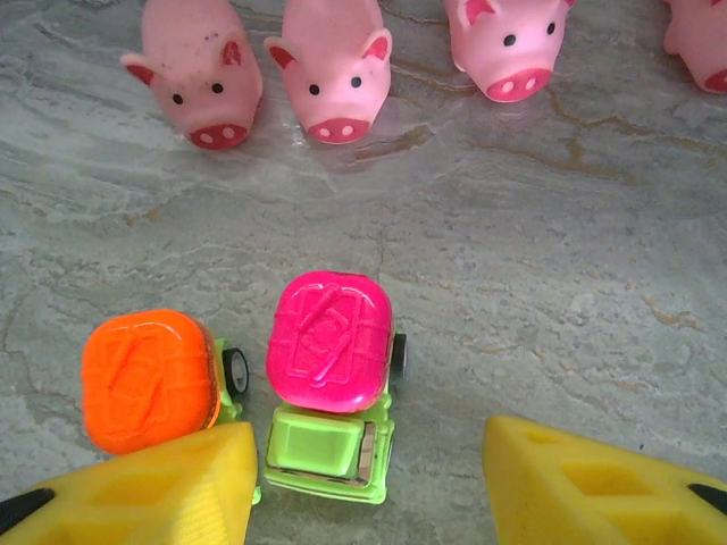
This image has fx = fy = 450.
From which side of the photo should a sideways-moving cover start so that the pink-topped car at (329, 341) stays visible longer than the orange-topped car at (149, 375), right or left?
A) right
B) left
B
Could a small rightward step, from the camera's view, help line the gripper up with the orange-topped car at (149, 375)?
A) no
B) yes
A
